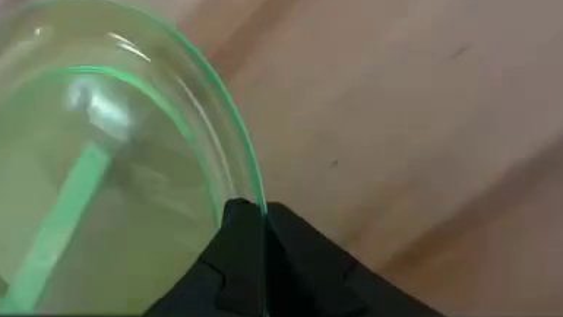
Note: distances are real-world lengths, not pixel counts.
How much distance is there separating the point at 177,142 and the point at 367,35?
0.059 m

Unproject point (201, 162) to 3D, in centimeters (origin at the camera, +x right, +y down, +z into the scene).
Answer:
(-2.3, 0.1, 13.2)

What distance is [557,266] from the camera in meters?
0.114

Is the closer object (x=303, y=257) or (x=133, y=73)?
(x=303, y=257)

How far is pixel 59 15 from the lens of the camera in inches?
5.65

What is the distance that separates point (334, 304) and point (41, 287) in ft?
0.378

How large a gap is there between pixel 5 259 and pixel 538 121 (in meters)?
0.157

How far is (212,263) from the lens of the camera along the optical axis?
0.073 metres

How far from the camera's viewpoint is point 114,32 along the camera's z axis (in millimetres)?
139

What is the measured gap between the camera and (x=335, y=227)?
0.125 m

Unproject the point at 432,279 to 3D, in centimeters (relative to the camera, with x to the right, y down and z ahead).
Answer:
(3.6, 2.9, 11.9)

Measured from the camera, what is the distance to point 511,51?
0.391 feet

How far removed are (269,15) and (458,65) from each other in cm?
5.1

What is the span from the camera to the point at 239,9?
13.4cm

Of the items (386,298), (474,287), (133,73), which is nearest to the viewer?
(386,298)

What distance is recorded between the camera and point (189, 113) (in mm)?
133

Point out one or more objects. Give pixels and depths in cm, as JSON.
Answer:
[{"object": "lime plate", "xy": [82, 171], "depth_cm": 14.0}]

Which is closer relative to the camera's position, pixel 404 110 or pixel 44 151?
pixel 404 110
